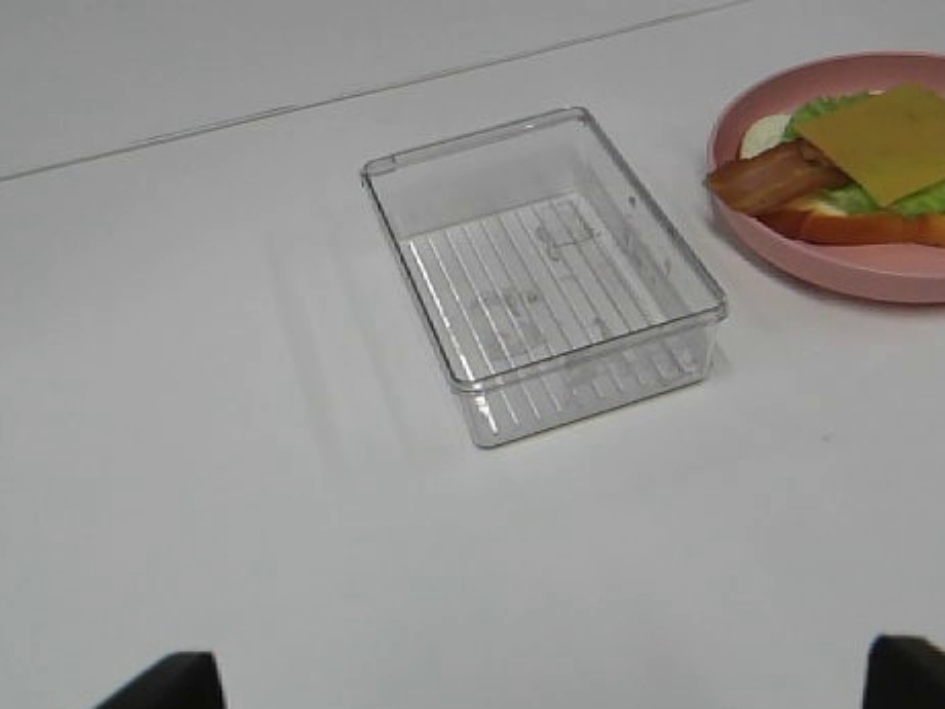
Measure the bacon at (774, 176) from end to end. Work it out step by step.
Physical size ≈ 5.9 cm
Endpoints: (720, 197), (826, 158)
Size in pixels = sqrt((826 - 720)^2 + (197 - 158)^2) = 113 px
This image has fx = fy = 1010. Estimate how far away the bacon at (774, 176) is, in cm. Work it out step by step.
Distance = focal length * physical size / size in pixels = 1010 * 5.9 / 113 = 52.7 cm
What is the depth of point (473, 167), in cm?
57.5
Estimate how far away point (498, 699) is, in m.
0.389
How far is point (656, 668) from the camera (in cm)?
39.3
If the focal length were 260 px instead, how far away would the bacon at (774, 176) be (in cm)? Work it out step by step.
Distance = focal length * physical size / size in pixels = 260 * 5.9 / 113 = 13.6 cm
